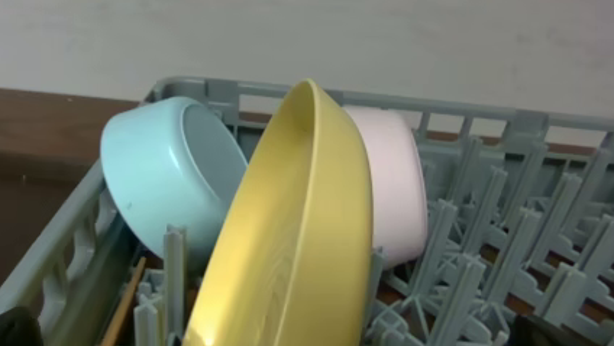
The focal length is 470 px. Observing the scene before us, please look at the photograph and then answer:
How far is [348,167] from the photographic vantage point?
0.118 metres

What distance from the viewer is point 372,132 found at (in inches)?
11.74

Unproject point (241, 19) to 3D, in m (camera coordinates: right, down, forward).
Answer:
(-0.079, -0.181, 0.553)

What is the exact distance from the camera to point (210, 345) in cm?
23.9

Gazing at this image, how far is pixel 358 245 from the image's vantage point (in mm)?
104

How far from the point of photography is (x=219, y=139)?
1.066 ft

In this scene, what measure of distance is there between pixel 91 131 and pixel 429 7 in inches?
16.16

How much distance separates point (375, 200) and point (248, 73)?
356 millimetres

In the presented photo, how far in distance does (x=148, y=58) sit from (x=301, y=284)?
1.777 ft

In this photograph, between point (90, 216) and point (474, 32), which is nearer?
point (90, 216)

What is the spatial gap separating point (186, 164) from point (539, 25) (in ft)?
1.588

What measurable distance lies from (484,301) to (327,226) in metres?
0.283

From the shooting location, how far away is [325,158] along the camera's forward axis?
0.116m

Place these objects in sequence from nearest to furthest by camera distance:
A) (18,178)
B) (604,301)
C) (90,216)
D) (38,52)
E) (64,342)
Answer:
(64,342) → (90,216) → (604,301) → (18,178) → (38,52)

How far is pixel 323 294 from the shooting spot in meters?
0.094

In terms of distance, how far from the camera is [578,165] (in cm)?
47.1

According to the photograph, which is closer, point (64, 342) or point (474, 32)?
point (64, 342)

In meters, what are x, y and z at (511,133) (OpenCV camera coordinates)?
(0.190, -0.036, 0.455)

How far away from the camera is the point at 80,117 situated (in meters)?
0.536

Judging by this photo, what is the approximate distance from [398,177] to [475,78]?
1.213ft

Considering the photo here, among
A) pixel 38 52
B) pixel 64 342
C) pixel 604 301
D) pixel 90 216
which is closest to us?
pixel 64 342

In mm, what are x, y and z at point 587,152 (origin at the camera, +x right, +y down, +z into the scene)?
(268, -19, 473)

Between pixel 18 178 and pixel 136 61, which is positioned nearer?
pixel 18 178
